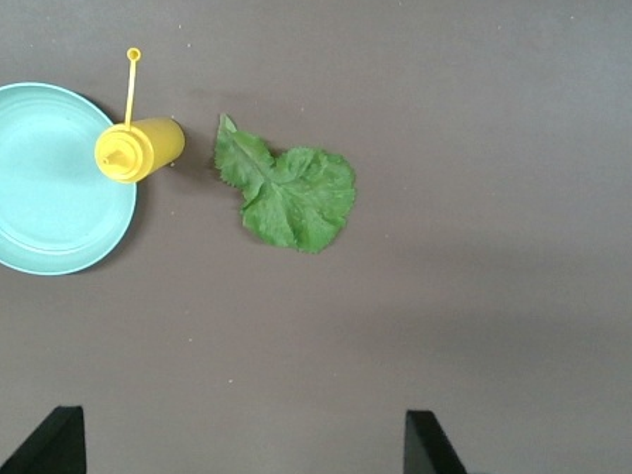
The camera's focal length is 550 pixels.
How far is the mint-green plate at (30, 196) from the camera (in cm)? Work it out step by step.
Physical span: about 19.7 cm
Edges: (1, 88), (71, 271)
Span in pixels = sqrt((71 - 1)^2 + (271 - 88)^2) = 196 px
Distance = focal length * physical span / span in pixels = 550 * 19.7 / 196 = 55.3 cm
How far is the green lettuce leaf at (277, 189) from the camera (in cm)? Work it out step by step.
Physical span: about 14.5 cm
Edges: (217, 168), (348, 214)
Span in pixels = sqrt((348 - 217)^2 + (214 - 168)^2) = 139 px
Distance = focal length * physical span / span in pixels = 550 * 14.5 / 139 = 57.4 cm
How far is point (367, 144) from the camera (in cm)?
57.0
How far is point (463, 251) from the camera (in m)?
0.594
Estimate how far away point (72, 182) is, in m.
0.574
